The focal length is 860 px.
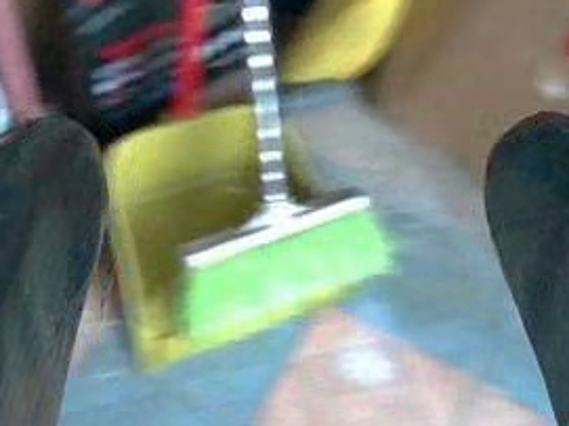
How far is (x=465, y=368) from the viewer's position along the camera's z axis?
94.6 cm

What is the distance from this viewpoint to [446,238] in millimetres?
1019

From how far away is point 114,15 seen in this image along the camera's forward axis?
0.842m

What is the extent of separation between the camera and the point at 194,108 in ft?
2.996

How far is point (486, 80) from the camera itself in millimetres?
951

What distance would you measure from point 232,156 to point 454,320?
30.6 centimetres

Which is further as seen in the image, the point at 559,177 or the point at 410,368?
the point at 410,368

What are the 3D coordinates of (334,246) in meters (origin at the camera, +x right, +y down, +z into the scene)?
(0.052, 0.034, 0.921)

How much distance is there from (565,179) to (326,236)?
829 millimetres

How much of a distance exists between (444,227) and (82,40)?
0.473 meters

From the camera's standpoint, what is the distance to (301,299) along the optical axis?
91.4cm

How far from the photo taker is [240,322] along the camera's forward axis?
896 mm

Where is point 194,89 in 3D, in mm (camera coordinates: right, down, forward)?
(-96, -130, 881)

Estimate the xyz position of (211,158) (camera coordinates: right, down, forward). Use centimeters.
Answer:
(-8.3, -6.1, 94.3)

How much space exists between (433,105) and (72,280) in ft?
3.163

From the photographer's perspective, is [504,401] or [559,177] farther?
[504,401]

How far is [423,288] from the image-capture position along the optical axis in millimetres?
983

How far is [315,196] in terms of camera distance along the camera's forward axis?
96.1 centimetres

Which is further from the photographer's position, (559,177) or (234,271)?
(234,271)

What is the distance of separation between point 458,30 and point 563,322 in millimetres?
882
